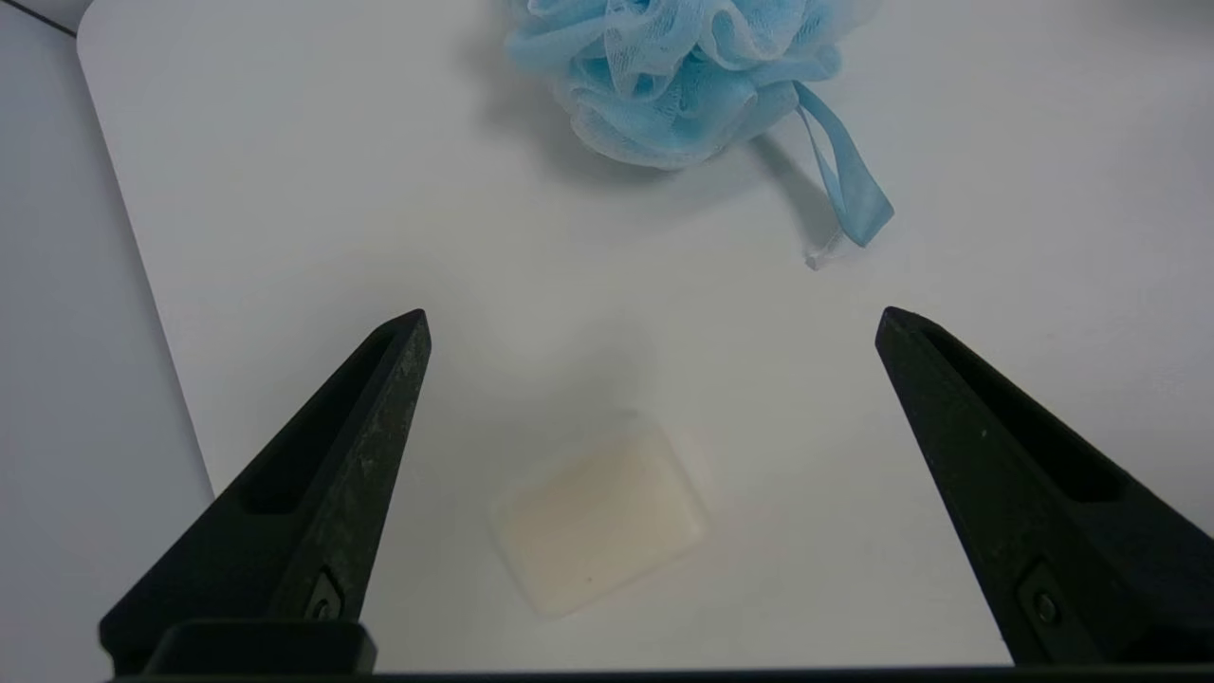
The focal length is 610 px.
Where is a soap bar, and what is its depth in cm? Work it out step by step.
Location: (596, 525)
Edges: (569, 464), (628, 580)
Size in pixels = sqrt((628 - 569)**2 + (580 - 464)**2) = 130 px
Real size ~ 5.3 cm
Distance from the camera = focal length * real size / size in pixels = 610 * 5.3 / 130 = 24.9 cm
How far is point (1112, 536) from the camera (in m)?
0.073
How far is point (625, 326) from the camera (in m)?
0.290
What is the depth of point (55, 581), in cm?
26.1
